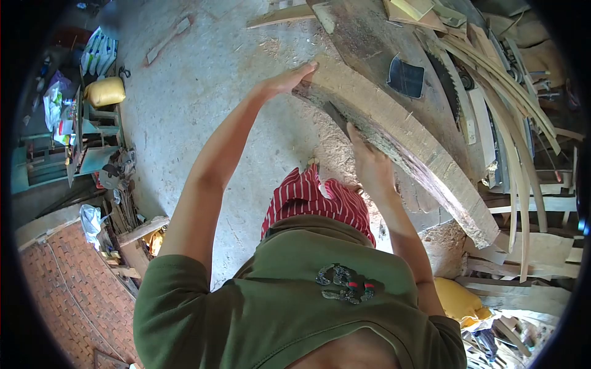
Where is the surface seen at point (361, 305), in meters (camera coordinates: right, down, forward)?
(0.060, 0.119, 0.155)

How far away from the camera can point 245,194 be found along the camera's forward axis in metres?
1.339

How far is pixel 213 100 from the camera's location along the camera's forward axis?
124.1cm

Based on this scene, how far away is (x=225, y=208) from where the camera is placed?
55.94 inches

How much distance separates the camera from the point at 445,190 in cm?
38.2

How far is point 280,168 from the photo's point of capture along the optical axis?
130.0 cm

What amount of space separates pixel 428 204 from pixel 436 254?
4.454 ft

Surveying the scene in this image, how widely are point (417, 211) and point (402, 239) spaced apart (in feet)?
0.614

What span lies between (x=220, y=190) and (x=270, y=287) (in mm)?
182

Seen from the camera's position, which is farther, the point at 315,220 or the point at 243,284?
the point at 315,220

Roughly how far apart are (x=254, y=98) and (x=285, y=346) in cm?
35.6

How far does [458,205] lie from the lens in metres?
0.383

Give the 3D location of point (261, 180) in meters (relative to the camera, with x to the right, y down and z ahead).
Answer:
(-0.280, -0.037, 1.319)

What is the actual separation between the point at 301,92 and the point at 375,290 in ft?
1.267

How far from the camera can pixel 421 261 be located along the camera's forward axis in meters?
0.300

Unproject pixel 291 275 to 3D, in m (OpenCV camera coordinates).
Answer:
(-0.010, 0.091, 0.177)

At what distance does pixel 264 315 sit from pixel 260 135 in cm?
125.0

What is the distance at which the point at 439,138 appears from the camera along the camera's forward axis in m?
0.393

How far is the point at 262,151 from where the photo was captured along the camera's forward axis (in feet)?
4.253
